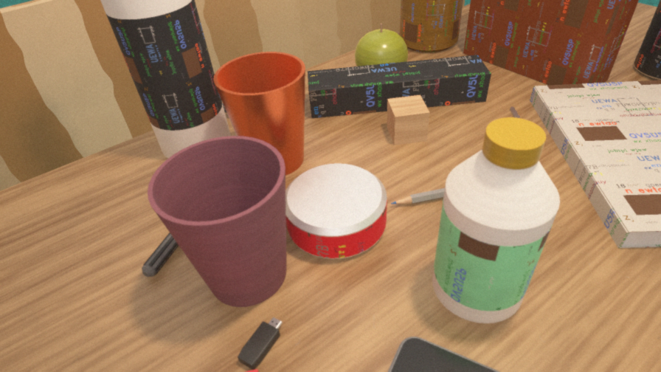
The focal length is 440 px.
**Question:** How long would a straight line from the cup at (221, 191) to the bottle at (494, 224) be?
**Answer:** Approx. 19.4 cm.

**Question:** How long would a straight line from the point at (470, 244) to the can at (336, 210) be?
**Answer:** Approx. 11.5 cm.

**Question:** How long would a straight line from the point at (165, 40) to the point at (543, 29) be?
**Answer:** Approx. 40.5 cm.

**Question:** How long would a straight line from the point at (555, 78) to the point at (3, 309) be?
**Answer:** Approx. 58.6 cm.

